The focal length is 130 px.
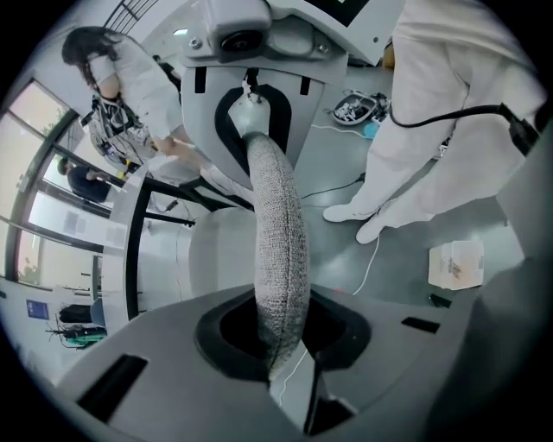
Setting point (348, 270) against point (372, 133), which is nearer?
point (348, 270)

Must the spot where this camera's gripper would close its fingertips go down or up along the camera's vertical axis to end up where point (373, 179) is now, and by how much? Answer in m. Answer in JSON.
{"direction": "up", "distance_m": 0.212}

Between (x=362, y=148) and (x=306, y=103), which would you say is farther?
(x=362, y=148)

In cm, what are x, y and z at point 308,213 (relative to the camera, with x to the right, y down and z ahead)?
(20.0, -3.8, 88.1)

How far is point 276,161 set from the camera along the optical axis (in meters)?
0.088

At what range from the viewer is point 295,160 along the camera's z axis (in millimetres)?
105

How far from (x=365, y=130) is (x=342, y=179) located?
1.829ft

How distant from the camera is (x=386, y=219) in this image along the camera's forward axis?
58.0cm

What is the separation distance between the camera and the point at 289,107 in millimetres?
72

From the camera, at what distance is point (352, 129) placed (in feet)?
3.092

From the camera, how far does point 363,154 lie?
85.9 centimetres

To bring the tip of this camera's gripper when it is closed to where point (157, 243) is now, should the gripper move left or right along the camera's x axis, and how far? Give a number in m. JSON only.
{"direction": "left", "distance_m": 1.606}

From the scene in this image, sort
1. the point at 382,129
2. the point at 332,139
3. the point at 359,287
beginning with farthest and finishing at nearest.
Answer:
the point at 332,139
the point at 359,287
the point at 382,129

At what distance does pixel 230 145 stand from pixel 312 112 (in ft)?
0.206

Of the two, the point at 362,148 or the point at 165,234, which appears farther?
the point at 165,234

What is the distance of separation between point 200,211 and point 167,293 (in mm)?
1041

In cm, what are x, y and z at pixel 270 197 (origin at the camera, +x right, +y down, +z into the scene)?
(-0.5, -1.3, 7.7)

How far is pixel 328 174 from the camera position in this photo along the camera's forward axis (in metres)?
0.908

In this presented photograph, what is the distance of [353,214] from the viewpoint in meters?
0.690

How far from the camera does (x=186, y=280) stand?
41.46 inches

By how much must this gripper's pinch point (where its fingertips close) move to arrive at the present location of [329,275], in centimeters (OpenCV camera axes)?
(30.2, 29.4, 62.2)

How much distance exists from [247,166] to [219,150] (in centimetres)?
2.5

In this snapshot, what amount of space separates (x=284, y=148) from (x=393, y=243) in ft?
3.075

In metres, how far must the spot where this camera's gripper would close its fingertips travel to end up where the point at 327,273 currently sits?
0.748

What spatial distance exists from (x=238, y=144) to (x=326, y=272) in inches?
32.48

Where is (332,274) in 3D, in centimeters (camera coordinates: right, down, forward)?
(32.6, 33.7, 73.0)

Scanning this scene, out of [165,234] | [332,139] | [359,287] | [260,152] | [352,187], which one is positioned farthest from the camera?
[165,234]
